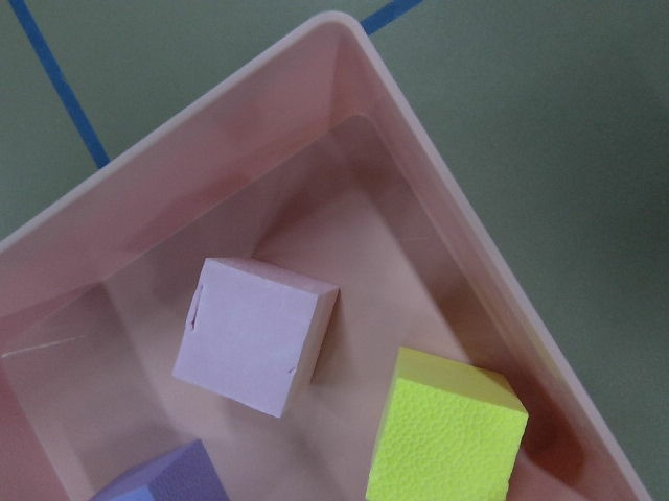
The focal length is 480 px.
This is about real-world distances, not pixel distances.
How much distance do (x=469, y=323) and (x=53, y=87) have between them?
12.29 inches

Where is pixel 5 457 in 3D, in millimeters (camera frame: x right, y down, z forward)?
(-212, 135, 309)

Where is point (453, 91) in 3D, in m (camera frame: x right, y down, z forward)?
(0.069, -0.092, 0.280)

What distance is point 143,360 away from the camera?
0.316 m

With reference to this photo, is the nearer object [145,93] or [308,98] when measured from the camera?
[308,98]

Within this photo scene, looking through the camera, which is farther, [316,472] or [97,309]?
[97,309]

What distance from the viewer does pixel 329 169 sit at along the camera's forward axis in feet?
0.958

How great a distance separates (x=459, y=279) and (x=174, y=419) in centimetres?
20.2

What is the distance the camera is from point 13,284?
0.259 metres

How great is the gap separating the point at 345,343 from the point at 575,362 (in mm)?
131

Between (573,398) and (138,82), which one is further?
(138,82)

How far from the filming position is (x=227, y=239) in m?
0.304

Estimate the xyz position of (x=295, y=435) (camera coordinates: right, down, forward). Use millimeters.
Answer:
(-24, 116, 298)

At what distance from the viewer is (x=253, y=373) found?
0.777 ft

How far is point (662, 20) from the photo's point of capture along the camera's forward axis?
0.261 m

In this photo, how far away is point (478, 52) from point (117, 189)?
21.0cm

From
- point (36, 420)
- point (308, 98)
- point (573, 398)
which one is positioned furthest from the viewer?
point (36, 420)

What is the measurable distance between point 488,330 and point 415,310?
0.141ft

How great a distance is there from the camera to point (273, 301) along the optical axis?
9.24 inches

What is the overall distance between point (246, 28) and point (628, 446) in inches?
13.07

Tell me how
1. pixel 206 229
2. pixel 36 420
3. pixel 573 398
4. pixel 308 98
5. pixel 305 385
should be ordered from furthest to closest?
pixel 36 420 > pixel 206 229 > pixel 305 385 > pixel 308 98 > pixel 573 398

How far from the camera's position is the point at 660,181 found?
0.262 m

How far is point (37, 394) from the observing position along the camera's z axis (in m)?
0.331
